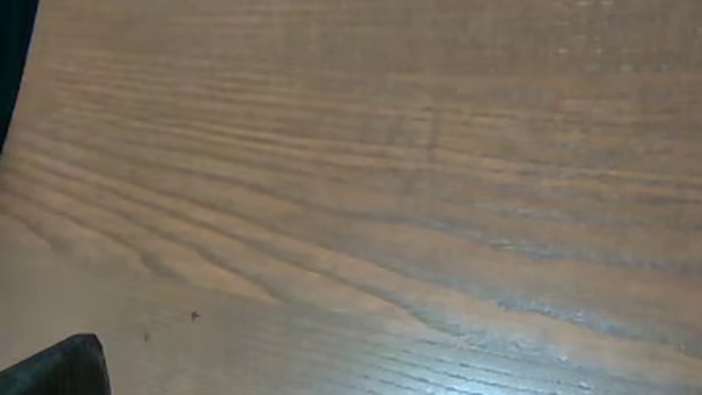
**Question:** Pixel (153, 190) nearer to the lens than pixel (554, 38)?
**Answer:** Nope

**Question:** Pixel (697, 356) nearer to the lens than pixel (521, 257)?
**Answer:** Yep

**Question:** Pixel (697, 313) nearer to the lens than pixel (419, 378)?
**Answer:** Yep

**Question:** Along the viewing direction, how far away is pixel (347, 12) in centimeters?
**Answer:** 34.2

